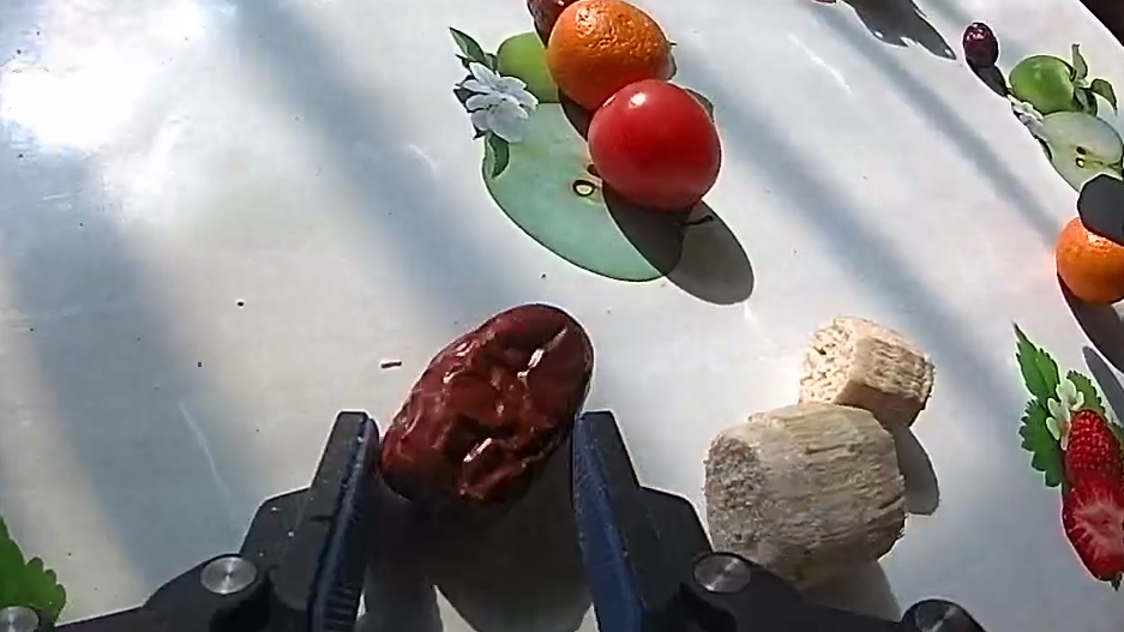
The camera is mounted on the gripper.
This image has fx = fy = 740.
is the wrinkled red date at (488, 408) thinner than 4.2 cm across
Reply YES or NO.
YES
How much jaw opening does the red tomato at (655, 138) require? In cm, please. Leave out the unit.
3.2
